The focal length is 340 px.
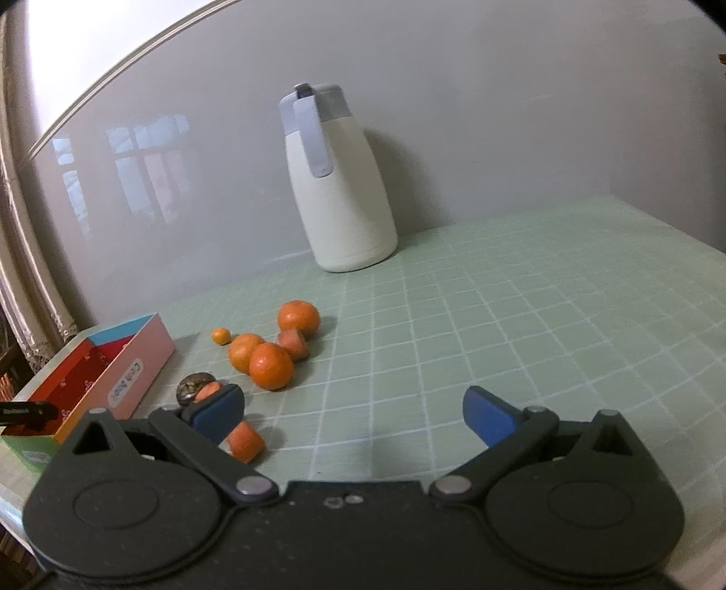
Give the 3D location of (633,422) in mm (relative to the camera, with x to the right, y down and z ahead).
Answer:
(159, 65, 139)

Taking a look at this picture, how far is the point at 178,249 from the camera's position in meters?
0.622

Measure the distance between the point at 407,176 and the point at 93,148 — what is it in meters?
0.700

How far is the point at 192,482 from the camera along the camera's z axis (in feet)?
0.176

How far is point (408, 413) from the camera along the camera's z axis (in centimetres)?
21.6

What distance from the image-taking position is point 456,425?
0.193 m

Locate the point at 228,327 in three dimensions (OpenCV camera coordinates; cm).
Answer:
(-17.5, 2.3, 43.0)

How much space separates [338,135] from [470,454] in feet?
1.278

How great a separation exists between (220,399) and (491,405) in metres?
0.095

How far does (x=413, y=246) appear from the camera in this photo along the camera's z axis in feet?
1.646

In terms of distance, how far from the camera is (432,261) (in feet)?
1.407

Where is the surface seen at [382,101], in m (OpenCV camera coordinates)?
(0.039, -0.341, 0.476)

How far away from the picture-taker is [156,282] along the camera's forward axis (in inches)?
26.08

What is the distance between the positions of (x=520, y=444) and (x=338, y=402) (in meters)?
0.188

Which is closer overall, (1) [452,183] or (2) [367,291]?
(2) [367,291]

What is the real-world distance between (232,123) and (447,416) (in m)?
0.574

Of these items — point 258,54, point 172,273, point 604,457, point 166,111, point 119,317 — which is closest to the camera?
point 604,457

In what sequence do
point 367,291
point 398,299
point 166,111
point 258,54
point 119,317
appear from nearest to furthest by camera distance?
point 398,299 → point 367,291 → point 258,54 → point 166,111 → point 119,317

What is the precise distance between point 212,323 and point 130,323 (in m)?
0.124

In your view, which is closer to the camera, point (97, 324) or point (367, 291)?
point (367, 291)

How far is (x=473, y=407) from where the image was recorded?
0.121 m

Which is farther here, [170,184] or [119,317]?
[119,317]

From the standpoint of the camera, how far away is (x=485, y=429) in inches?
4.35
